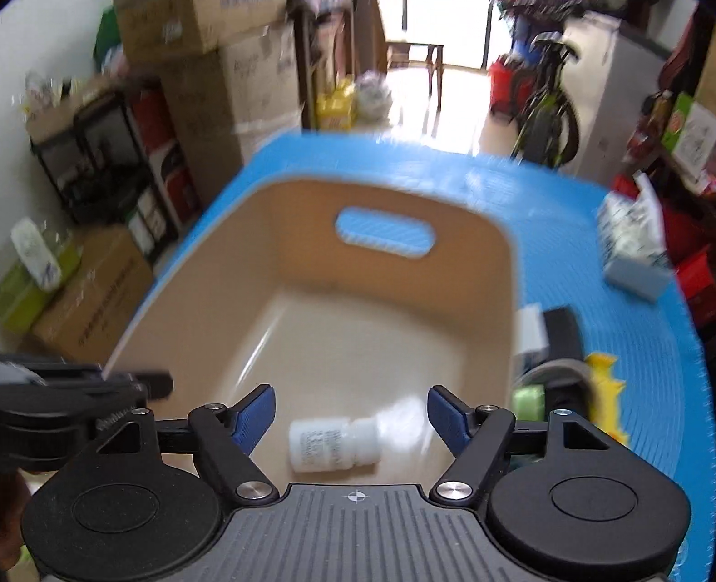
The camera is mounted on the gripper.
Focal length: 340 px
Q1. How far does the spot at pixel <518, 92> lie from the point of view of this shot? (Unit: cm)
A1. The spot at pixel <518, 92> has a depth from the camera of 135.6 centimetres.

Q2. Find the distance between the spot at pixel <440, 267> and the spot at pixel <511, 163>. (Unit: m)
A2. The straight-line distance between the spot at pixel <440, 267> and the spot at pixel <511, 163> is 0.353 metres.

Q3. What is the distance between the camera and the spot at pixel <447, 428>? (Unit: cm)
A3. From where the picture was taken, the spot at pixel <447, 428> is about 10.7 centimetres away.

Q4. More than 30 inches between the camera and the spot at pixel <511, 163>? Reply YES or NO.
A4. NO.

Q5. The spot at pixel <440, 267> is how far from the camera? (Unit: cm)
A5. Looking through the camera, the spot at pixel <440, 267> is about 27.9 centimetres away.

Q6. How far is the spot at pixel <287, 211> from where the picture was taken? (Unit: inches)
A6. Along the camera's viewing axis, the spot at pixel <287, 211> is 11.2 inches out.

